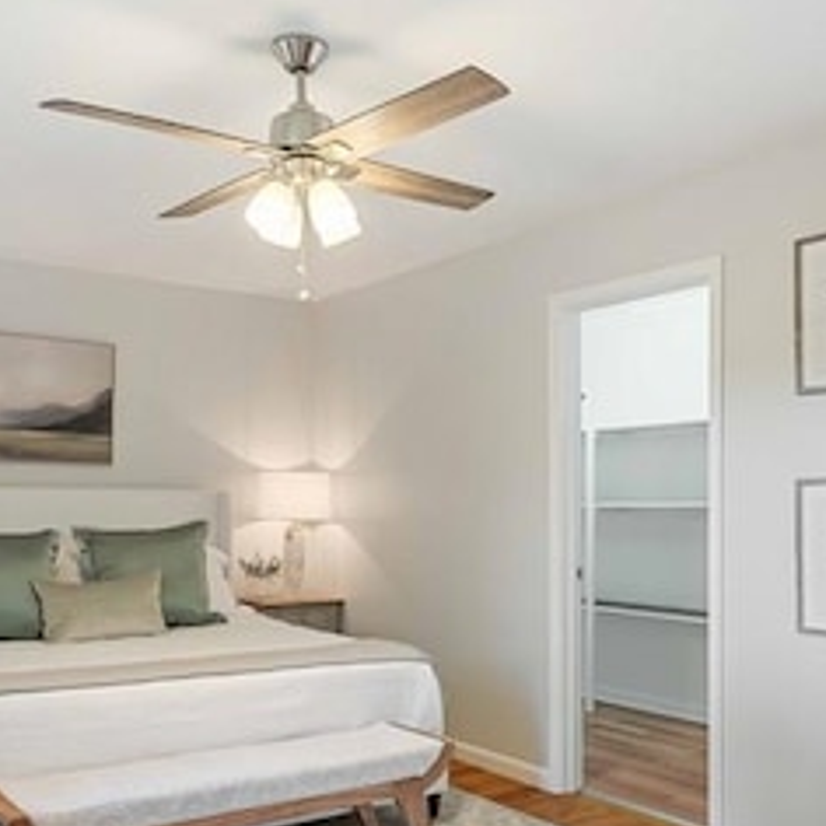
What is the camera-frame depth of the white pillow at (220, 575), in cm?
467.2
